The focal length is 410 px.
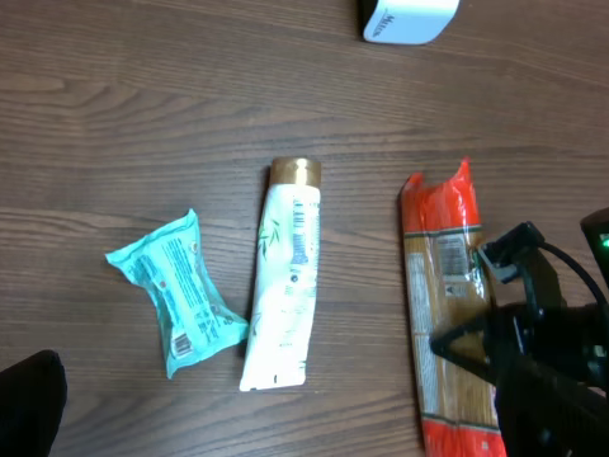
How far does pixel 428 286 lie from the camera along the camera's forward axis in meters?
0.414

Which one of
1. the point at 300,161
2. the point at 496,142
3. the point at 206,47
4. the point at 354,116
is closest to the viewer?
the point at 300,161

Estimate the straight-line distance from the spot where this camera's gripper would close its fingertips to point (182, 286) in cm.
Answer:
26.9

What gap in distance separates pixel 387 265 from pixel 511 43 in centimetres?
31.9

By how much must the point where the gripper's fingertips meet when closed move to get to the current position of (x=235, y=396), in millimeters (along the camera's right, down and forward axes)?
(-57, 124, 287)

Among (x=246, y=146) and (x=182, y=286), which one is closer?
(x=182, y=286)

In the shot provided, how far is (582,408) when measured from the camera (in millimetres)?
73

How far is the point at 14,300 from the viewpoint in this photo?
1.099ft

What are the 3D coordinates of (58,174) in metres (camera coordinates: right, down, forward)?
(-0.221, -0.049, 0.355)

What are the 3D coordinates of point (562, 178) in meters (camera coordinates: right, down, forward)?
(0.310, -0.060, 0.517)

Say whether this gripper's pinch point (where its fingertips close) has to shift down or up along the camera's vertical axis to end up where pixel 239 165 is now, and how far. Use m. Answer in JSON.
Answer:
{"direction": "up", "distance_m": 0.096}

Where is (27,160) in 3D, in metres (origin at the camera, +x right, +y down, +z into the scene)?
(-0.247, -0.061, 0.348)

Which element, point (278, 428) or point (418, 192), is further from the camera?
point (418, 192)

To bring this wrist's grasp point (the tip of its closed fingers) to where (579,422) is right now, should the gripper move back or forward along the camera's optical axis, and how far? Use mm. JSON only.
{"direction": "back", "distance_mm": 25}

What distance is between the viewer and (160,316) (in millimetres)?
346

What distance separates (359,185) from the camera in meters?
0.439

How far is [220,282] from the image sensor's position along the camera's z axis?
1.271 ft

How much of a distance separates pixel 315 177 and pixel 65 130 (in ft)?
0.765

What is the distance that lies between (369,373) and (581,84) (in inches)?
17.65

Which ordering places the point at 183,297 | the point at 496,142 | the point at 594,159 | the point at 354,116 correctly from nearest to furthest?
1. the point at 183,297
2. the point at 354,116
3. the point at 496,142
4. the point at 594,159

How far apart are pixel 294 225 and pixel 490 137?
276 millimetres

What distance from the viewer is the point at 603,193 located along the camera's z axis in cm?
53.3

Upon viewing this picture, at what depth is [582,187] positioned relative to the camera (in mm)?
525

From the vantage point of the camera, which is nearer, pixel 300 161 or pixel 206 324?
pixel 206 324

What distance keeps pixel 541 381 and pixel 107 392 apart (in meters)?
0.365

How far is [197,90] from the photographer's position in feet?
1.307

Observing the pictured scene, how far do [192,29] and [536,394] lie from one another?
42.6 cm
